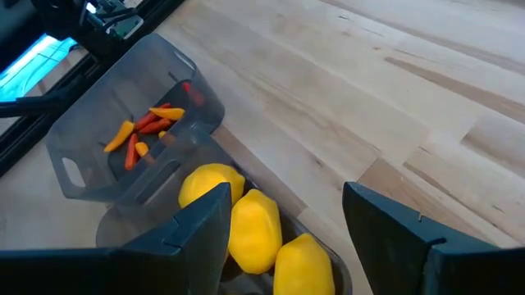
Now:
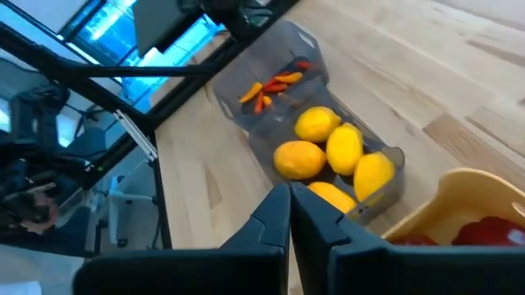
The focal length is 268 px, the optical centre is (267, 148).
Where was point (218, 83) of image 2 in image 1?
[58, 131]
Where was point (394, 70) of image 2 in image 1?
[306, 97]
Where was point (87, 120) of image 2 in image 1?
out of view
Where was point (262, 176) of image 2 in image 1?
hidden
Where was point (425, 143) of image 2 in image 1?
hidden
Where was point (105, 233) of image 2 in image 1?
out of view
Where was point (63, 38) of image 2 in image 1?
out of view
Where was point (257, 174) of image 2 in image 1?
hidden
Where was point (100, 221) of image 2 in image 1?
out of view
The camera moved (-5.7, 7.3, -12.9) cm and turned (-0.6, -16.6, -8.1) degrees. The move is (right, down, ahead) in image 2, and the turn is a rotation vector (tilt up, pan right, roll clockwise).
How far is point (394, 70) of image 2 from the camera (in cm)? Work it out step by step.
Same point in image 1: (306, 97)
Lens distortion: small
Without the rotation = (306, 97) rotated by (0.6, 16.6, 8.1) degrees = (399, 102)
Disparity in y = 102 - 70 = 32 px
Pixels from centre = 102 - 148 = -46 px
Depth = (focal length * move down - pixels from centre * move ahead) / disparity = (268 * 7.3 - (-46) * (-12.9)) / 32 = (1956.4 - 593.4) / 32 = 1363 / 32 = 42.6 cm
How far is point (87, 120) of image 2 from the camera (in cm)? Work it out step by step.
Same point in image 1: out of view, so can't triangulate
Depth ≈ 305.7 cm
